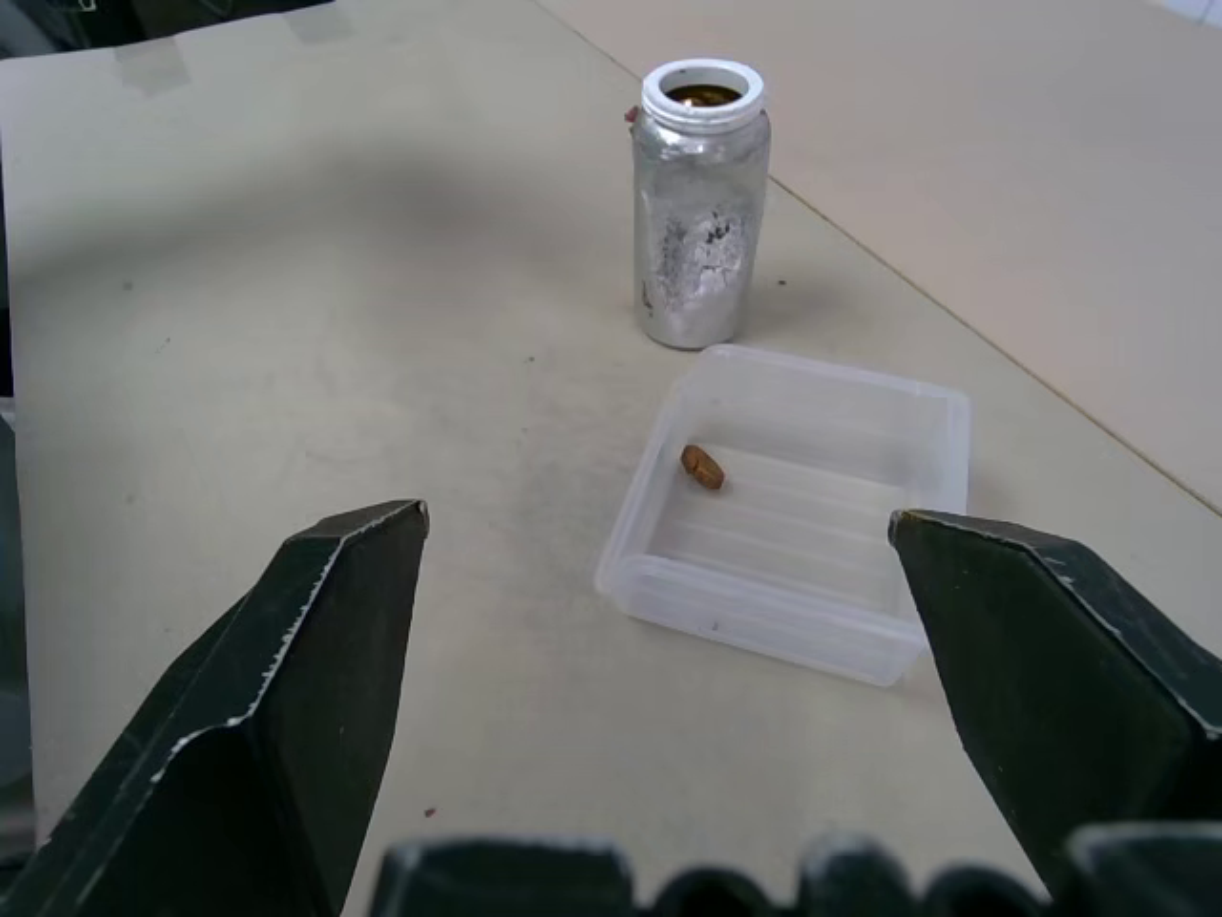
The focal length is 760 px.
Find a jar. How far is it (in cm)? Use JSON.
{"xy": [701, 132], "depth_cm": 28.0}
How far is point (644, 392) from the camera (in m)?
0.33
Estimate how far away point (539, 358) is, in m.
0.34
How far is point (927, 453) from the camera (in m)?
0.29
